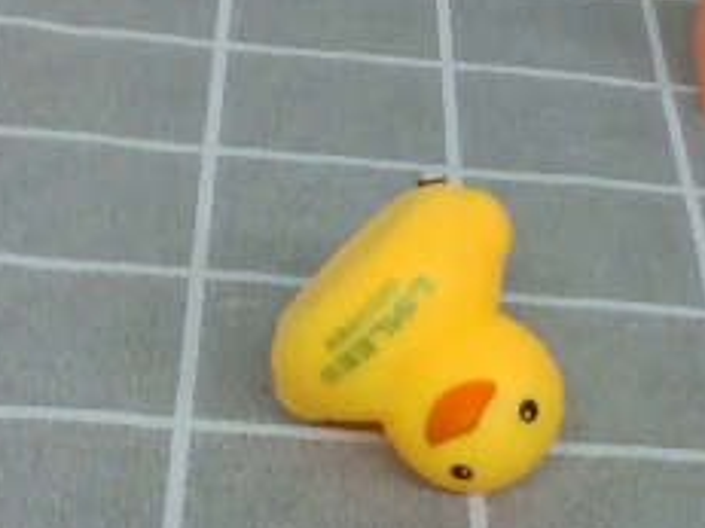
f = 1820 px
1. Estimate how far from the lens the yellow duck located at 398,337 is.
It's roughly 296 millimetres from the lens.
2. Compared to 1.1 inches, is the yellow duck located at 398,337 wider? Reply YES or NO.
YES
